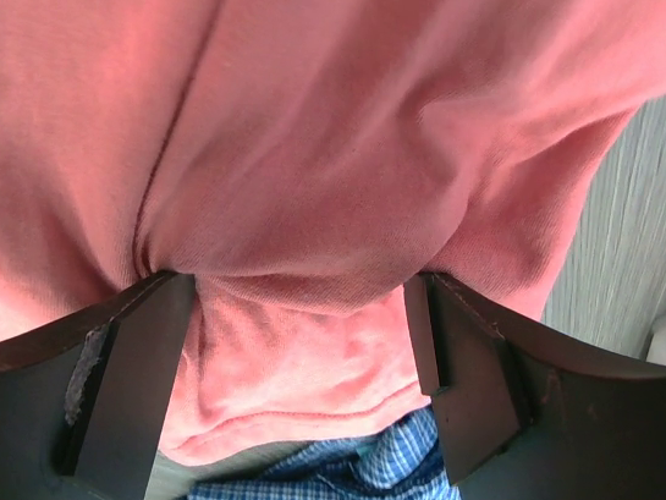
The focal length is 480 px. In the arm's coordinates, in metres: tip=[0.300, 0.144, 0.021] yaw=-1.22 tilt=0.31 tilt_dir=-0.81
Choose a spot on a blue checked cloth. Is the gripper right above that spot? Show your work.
Blue checked cloth: at (390, 468)
Where the gripper would land: (294, 272)
Offset right in the image: about 0.047 m
Offset up in the image: about -0.158 m
Image right, in the arm's axes = (cos(yaw), sin(yaw)) = (cos(-1.22), sin(-1.22)) = (0.344, -0.939)
Image up, in the arm's axes = (-sin(yaw), cos(yaw)) = (0.939, 0.344)
Move = offset right * image right + offset up * image up = 0.047 * (0.344, -0.939) + (-0.158) * (0.939, 0.344) = (-0.132, -0.098) m
Goal = tip + move = (0.300, 0.144) + (-0.132, -0.098) = (0.168, 0.046) m
Distance to move = sqrt((-0.132)^2 + (-0.098)^2) = 0.164 m
Lined up (within 0.02 m)? 0.164 >= 0.02, so no
